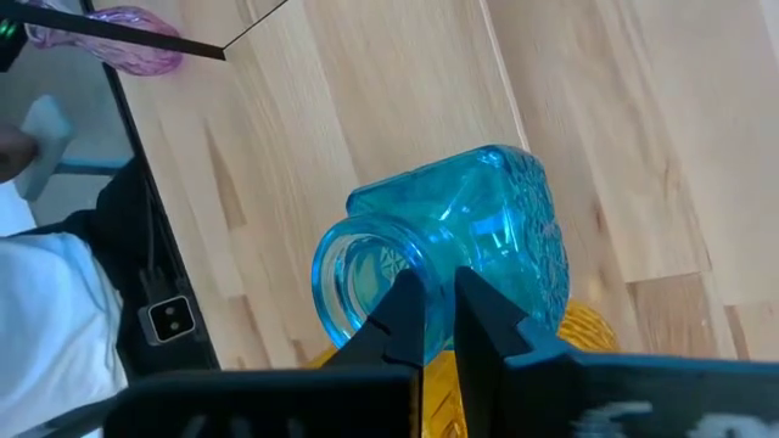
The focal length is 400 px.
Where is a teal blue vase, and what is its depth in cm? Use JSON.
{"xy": [460, 213], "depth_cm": 12.2}
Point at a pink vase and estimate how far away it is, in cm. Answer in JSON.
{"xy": [139, 60], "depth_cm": 36.7}
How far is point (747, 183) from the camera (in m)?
0.203
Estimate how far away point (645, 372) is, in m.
0.035
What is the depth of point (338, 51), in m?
0.255
